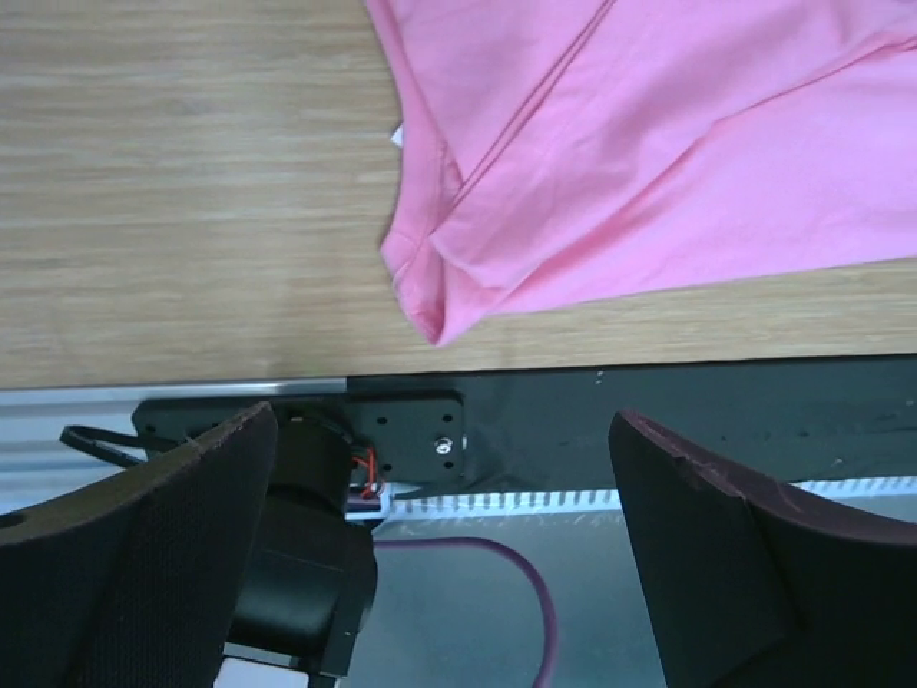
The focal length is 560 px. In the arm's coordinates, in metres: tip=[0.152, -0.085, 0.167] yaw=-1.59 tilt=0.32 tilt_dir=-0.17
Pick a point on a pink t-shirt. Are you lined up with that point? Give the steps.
Pink t-shirt: at (603, 149)
Where the gripper would land: (434, 234)
Gap right in the image ≈ 0.080 m
Gap up in the image ≈ 0.034 m
Image right, in the arm's axes = (cos(yaw), sin(yaw)) = (cos(-1.59), sin(-1.59)) = (-0.019, -1.000)
Image up, in the arm's axes = (-sin(yaw), cos(yaw)) = (1.000, -0.019)
Move = gap right · image right + gap up · image up = 0.080 · (-0.019, -1.000) + 0.034 · (1.000, -0.019) = (0.032, -0.081) m
Goal = tip + move = (0.152, -0.085) + (0.032, -0.081) = (0.184, -0.166) m
Length of the move = √(0.032² + (-0.081)²) = 0.087 m
Lined up (within 0.02 m)? 0.087 ≥ 0.02, so no
